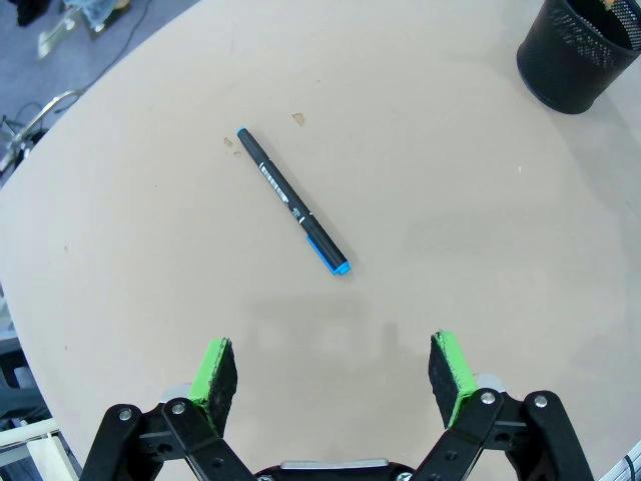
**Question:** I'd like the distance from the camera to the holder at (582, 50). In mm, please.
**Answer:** 163 mm

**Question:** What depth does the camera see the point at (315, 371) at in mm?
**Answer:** 232 mm

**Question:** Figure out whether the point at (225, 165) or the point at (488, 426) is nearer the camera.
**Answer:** The point at (488, 426)

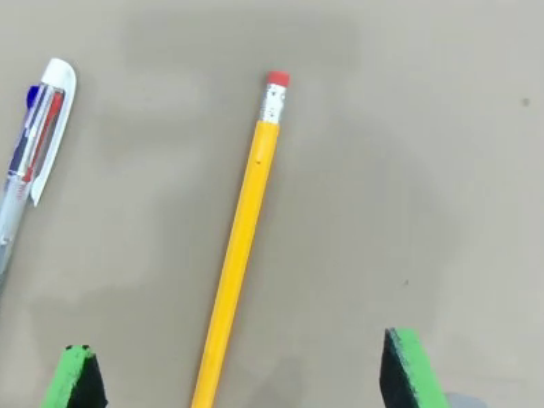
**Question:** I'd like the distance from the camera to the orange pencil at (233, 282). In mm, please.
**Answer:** 169 mm

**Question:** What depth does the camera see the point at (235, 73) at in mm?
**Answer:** 160 mm

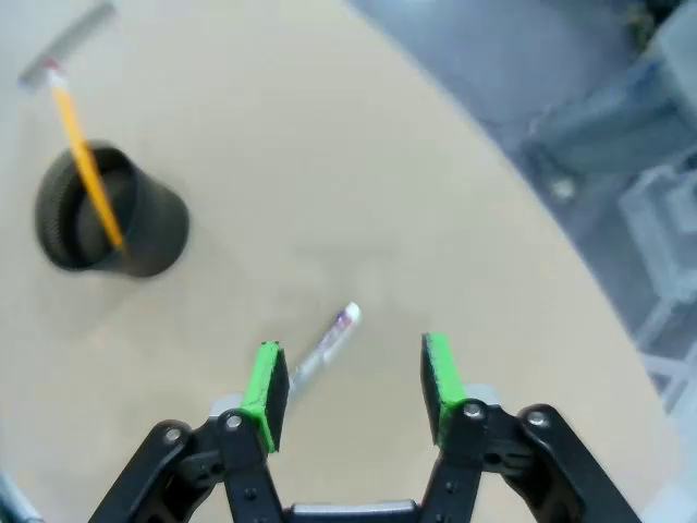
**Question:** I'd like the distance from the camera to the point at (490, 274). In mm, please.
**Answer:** 317 mm

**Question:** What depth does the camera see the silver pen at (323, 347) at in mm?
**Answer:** 299 mm

